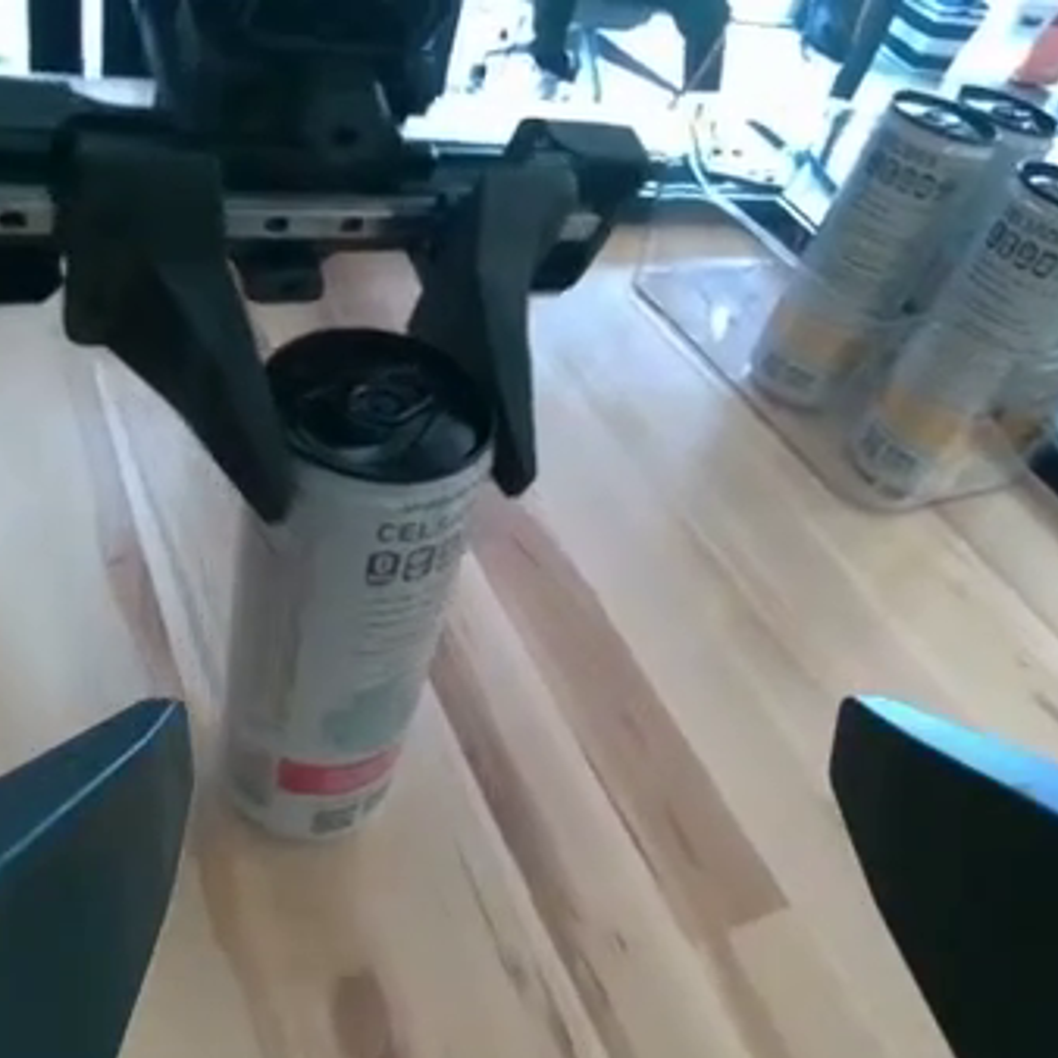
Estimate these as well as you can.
Let me know whether the can exceeds 1 inch in width. True or false?
Answer: true
I'd like the distance from the camera to the can.
Answer: Its depth is about 9.3 inches.
